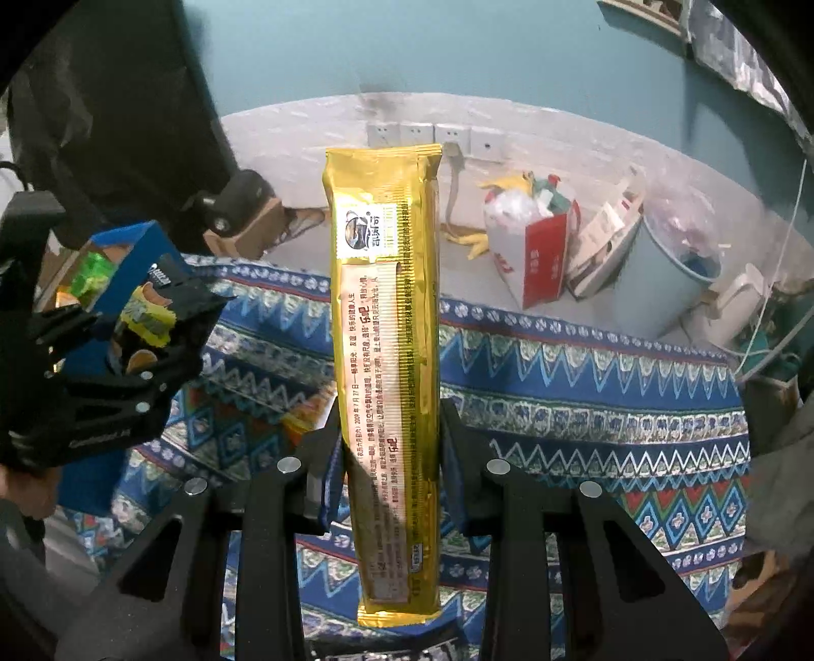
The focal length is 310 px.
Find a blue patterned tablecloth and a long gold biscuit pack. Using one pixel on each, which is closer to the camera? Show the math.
Blue patterned tablecloth: pixel (584, 386), depth ≈ 21.9 cm
Long gold biscuit pack: pixel (386, 366), depth ≈ 9.0 cm
Comparison: 9.0 < 21.9
Answer: long gold biscuit pack
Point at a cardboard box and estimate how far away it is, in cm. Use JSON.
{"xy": [259, 230], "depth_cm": 86.9}
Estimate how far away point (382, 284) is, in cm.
8.9
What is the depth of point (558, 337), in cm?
23.7
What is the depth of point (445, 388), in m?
0.244
